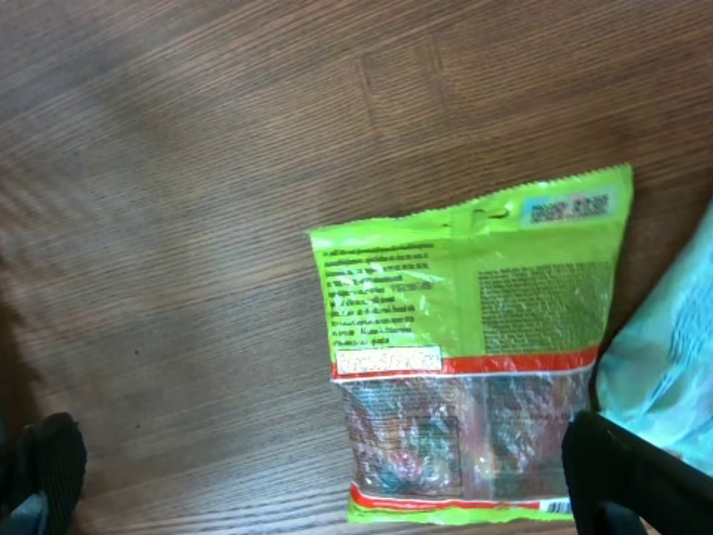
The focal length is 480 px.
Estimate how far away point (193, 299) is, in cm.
26.7
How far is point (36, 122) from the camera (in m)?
0.265
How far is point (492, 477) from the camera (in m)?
0.229
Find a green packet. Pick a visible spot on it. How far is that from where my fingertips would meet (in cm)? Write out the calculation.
Where the fingertips would meet: pixel (321, 440), depth: about 9.5 cm
Green packet: pixel (468, 284), depth: about 21.8 cm
Ahead = object depth - fingertip depth = 21.8 - 9.5 = 12.3 cm
Right of the fingertips: about 6.5 cm
Down from the fingertips: about -2.7 cm
Straight-line distance = sqrt(ahead^2 + right^2 + down^2) = sqrt(12.3^2 + 6.5^2 + (-2.7)^2) = 14.2 cm
